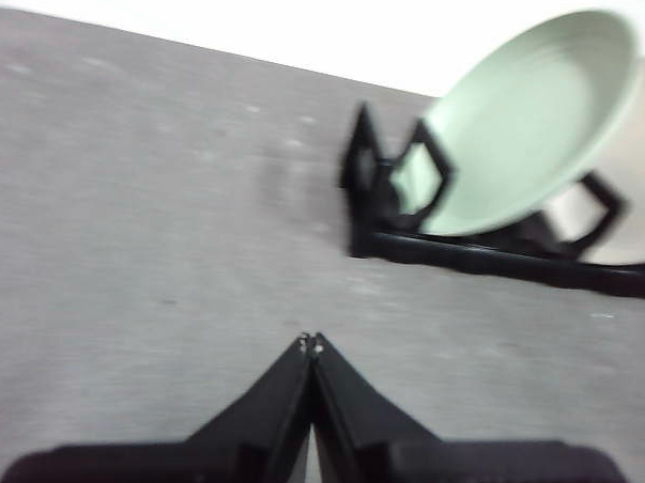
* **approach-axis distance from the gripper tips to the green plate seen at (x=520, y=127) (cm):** 28
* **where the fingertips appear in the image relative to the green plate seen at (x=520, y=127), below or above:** below
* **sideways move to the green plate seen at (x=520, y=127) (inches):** right: 6
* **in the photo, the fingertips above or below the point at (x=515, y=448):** above
